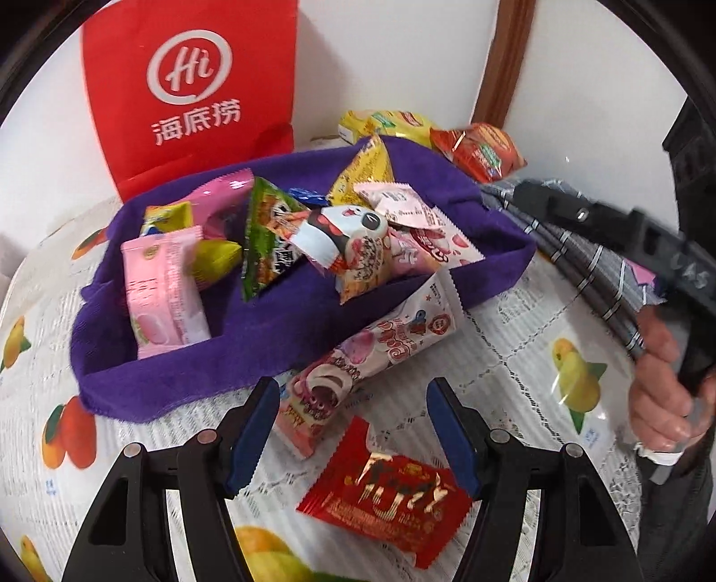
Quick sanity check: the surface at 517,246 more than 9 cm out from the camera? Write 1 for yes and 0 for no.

1

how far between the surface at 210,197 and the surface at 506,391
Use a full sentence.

The actual distance between the surface at 210,197 and the surface at 506,391 is close to 22.8 cm.

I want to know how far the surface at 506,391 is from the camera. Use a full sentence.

From the viewpoint of this photo, the surface at 506,391 is 14.9 cm away.

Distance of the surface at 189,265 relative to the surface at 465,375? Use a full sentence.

A string stretched from the surface at 465,375 to the surface at 189,265 would measure 17.6 cm.

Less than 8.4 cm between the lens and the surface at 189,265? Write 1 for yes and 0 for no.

0

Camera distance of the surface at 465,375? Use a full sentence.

From the viewpoint of this photo, the surface at 465,375 is 15.5 cm away.

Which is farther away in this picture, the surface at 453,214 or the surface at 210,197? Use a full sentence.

Depth comparison of the surface at 453,214 and the surface at 210,197: the farther is the surface at 453,214.

